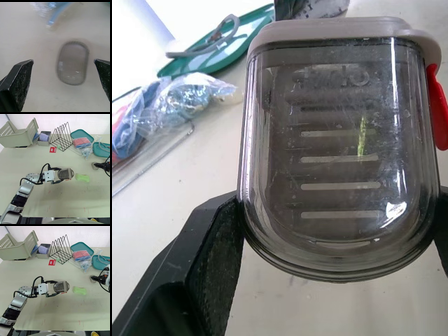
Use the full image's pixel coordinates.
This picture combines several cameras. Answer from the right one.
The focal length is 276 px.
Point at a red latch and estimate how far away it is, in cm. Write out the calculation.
Position in the image: (440, 104)
Edges: (435, 64), (446, 149)
Size in pixels = √((446 - 435)² + (149 - 64)²) = 86 px
Actual size ≈ 3.3 cm
Distance from the camera = focal length × actual size / size in pixels = 276 × 3.3 / 86 = 10.6 cm
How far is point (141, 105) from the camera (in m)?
0.378
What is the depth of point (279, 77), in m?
0.097
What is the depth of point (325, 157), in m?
0.089
